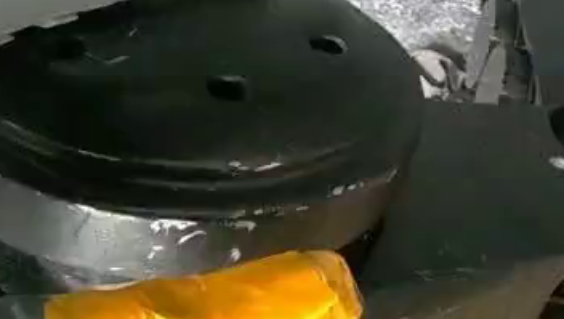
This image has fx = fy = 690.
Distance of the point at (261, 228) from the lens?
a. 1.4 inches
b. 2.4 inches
b
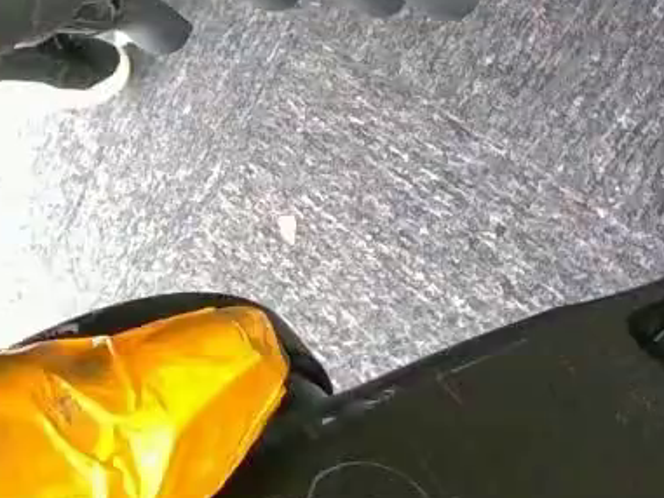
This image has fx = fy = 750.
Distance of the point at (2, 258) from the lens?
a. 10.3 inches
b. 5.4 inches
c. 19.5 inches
c
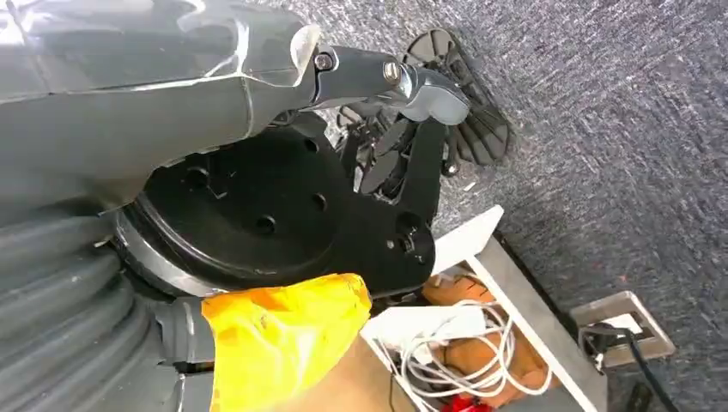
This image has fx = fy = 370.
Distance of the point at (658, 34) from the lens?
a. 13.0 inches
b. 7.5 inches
b
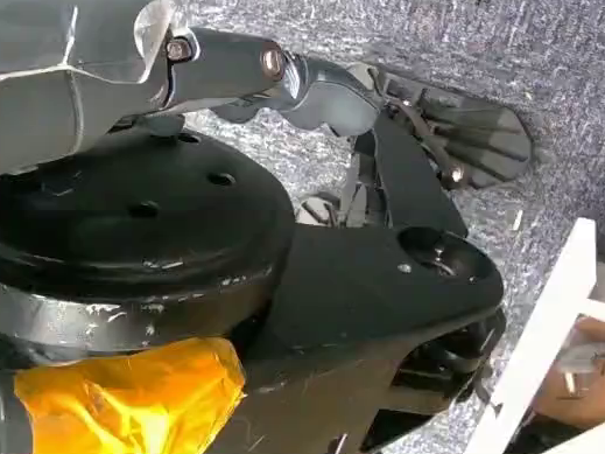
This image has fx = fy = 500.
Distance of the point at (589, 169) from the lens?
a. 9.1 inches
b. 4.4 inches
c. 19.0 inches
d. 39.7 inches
a
